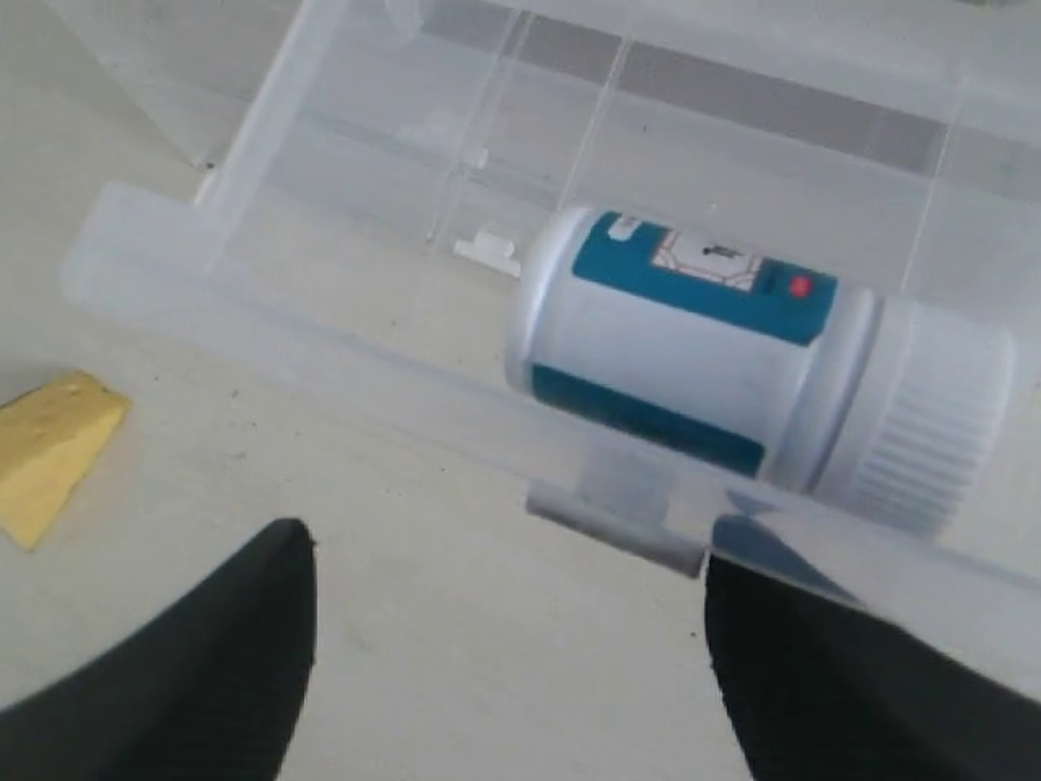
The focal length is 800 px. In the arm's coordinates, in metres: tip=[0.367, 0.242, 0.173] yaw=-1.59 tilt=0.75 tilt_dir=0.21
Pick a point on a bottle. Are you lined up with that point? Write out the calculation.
Bottle: at (716, 366)
Where the gripper would land if lowered straight down: (606, 629)
Offset right in the picture ≈ 0.030 m
Offset up in the picture ≈ 0.019 m
Picture right, in the arm's axes = (cos(yaw), sin(yaw)) = (cos(-1.59), sin(-1.59)) = (-0.019, -1.000)
Picture up, in the arm's axes = (-sin(yaw), cos(yaw)) = (1.000, -0.019)
Move = offset right * picture right + offset up * picture up = 0.030 * (-0.019, -1.000) + 0.019 * (1.000, -0.019) = (0.018, -0.030) m
New position = tip + move = (0.367, 0.242) + (0.018, -0.030) = (0.385, 0.212) m
Distance to move = sqrt(0.018^2 + (-0.030)^2) = 0.035 m
Lined up (within 0.02 m)? 0.035 >= 0.02, so no
